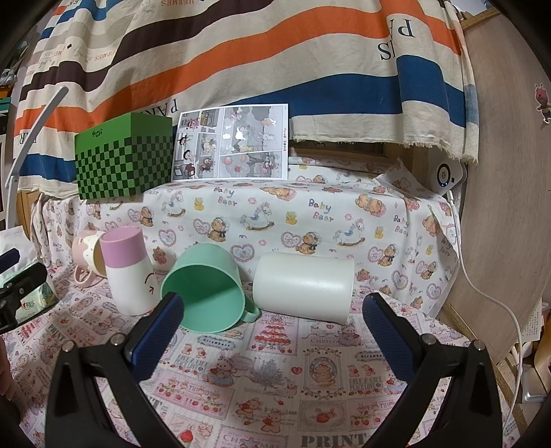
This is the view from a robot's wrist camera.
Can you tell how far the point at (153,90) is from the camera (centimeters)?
I'd say 30.9 cm.
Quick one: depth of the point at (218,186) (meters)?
It's 0.287 m away.
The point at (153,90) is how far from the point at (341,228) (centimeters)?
Looks like 44.7 cm.
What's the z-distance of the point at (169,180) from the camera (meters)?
The point at (169,180) sits about 0.366 m away.
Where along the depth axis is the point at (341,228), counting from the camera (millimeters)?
About 279 mm.
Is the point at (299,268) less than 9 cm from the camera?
No.
